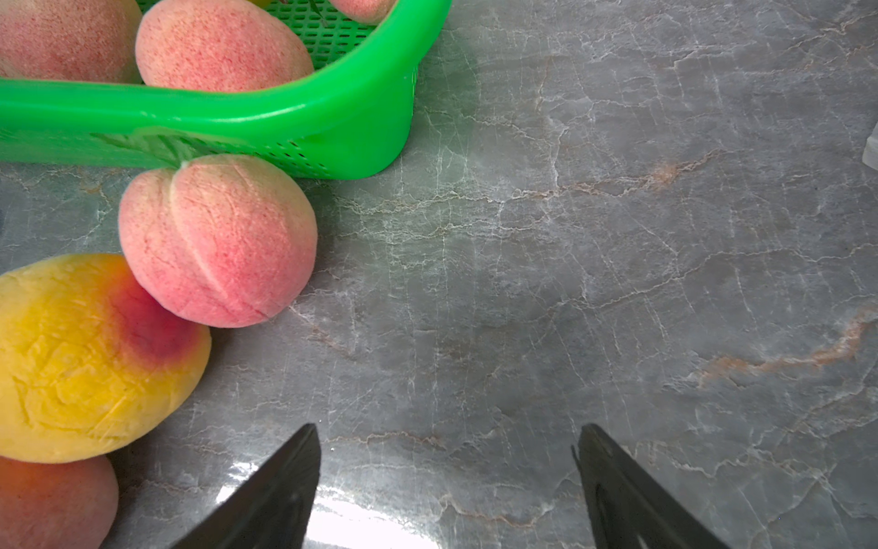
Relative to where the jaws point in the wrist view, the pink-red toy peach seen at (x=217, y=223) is 4.8 cm up.
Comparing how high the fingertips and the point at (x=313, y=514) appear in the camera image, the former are higher.
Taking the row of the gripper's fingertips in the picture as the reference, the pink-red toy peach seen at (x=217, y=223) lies above it.
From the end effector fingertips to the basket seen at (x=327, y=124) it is 9.9 cm.
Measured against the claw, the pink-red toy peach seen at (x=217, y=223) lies left.
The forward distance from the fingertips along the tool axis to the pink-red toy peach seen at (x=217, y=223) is 5.2 cm.
